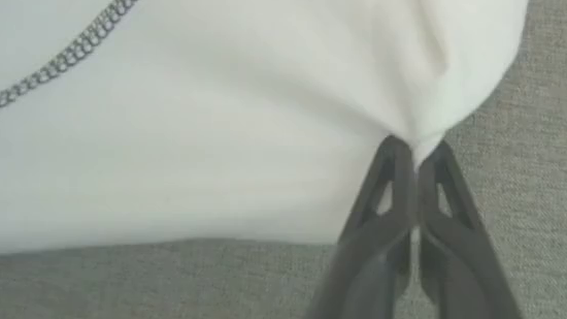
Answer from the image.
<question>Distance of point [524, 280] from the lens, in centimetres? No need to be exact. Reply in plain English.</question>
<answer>The camera is separated from point [524, 280] by 14 cm.</answer>
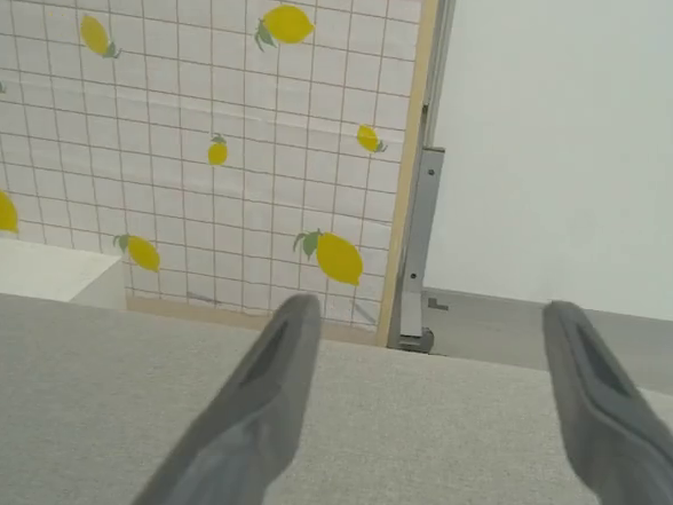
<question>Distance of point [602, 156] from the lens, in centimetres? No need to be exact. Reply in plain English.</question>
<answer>The camera is separated from point [602, 156] by 98 cm.</answer>
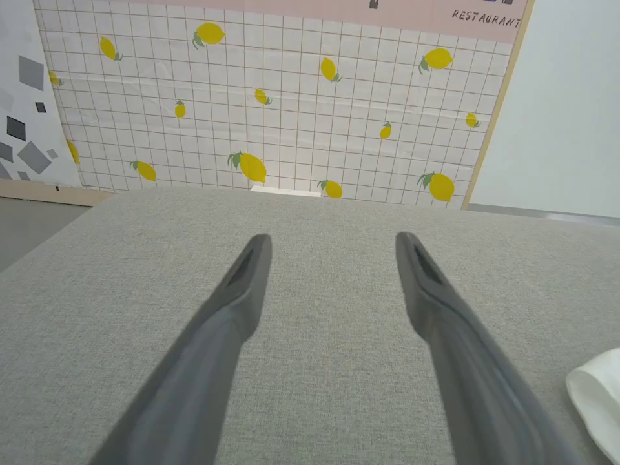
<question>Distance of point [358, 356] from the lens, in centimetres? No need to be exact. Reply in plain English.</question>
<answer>The camera is separated from point [358, 356] by 25 cm.</answer>
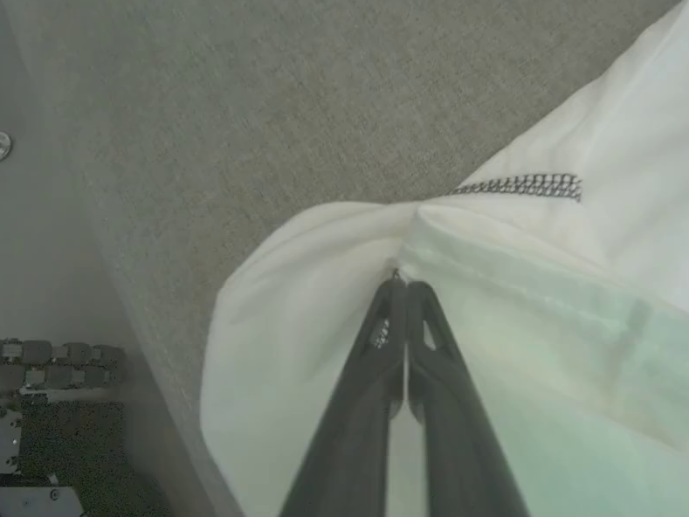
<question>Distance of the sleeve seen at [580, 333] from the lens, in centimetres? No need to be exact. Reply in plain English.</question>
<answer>The camera is separated from the sleeve seen at [580, 333] by 12 cm.</answer>
